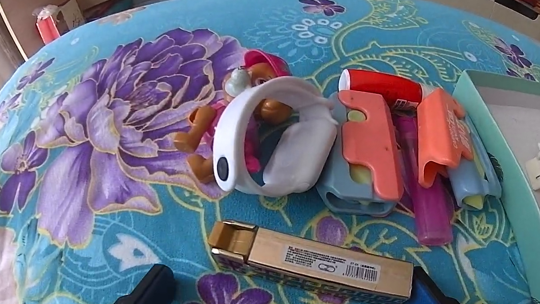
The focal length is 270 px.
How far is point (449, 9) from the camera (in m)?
0.259
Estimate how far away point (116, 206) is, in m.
0.128
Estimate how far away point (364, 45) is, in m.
0.198
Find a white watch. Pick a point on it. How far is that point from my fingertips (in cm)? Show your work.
Where the fingertips would meet: at (285, 258), depth ≈ 13.1 cm
White watch: at (296, 163), depth ≈ 12.0 cm
Forward = object depth - fingertip depth = 12.0 - 13.1 = -1.1 cm
Right of the fingertips ≈ 0.5 cm
Down from the fingertips ≈ -4.5 cm
Straight-line distance = √(forward² + right² + down²) = √((-1.1)² + 0.5² + (-4.5)²) = 4.7 cm
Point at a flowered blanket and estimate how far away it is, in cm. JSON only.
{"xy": [76, 191], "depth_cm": 13.3}
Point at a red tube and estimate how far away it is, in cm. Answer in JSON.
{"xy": [402, 93], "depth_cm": 15.1}
